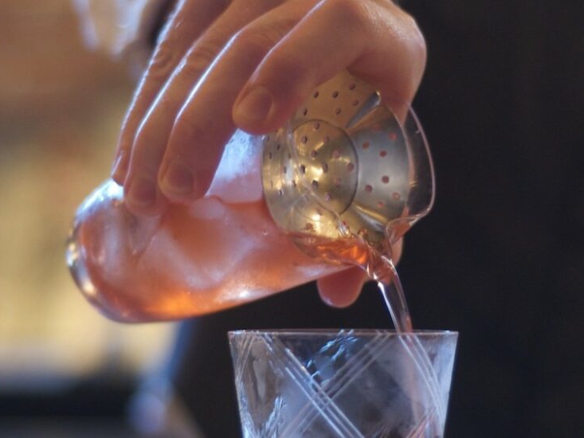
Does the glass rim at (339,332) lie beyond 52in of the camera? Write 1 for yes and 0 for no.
0
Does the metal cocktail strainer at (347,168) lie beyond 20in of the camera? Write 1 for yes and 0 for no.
1
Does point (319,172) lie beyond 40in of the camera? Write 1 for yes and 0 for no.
0
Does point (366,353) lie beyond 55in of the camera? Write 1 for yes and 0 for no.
0
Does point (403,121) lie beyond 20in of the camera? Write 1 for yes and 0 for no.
1
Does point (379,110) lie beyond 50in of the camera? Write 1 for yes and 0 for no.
0
